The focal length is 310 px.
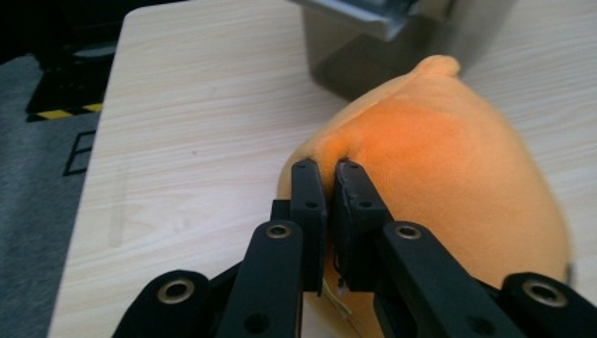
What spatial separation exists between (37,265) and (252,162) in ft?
3.327

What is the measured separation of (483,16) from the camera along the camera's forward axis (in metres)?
0.258

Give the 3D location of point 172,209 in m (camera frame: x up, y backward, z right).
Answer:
(-0.031, -0.234, -0.097)

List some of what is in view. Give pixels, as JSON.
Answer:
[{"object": "orange plush toy", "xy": [452, 175]}, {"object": "box", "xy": [380, 42]}]

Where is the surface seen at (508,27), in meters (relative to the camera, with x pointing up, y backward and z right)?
(0.173, -0.369, 0.256)

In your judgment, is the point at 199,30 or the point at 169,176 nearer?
the point at 169,176

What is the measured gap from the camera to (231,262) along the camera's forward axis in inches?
8.20

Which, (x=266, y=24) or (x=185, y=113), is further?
(x=266, y=24)

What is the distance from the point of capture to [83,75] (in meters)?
1.375

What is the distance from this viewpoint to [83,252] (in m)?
0.216

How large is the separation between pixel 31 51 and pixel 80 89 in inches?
9.63

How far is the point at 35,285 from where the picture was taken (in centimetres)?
86.1

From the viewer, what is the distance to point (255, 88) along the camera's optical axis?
31.5cm

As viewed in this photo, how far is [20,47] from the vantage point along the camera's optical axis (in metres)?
1.475

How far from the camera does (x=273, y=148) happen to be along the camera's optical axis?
0.267 m

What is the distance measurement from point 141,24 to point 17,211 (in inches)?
39.55

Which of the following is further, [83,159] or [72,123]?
[72,123]

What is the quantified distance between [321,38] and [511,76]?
0.206 meters
